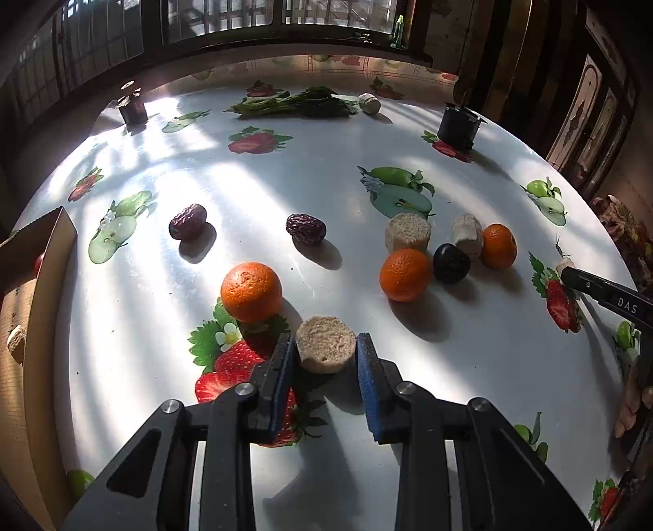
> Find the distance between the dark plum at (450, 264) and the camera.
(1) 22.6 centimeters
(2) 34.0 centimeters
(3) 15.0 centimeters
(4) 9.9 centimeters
3
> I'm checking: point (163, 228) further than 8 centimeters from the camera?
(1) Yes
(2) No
1
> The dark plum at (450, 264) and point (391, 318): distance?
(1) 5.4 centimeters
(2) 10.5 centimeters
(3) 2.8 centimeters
1
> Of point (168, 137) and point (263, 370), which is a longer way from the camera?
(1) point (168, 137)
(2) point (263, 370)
1
